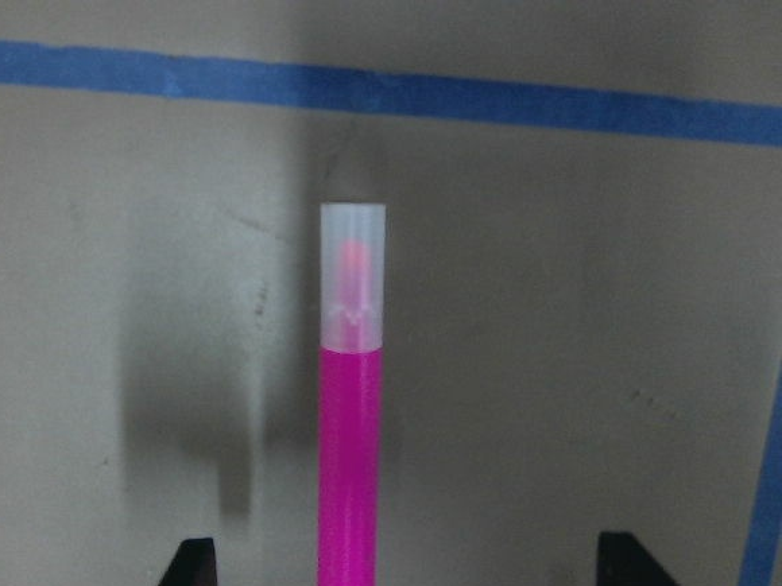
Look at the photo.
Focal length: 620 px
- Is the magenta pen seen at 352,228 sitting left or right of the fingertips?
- I'm going with left.
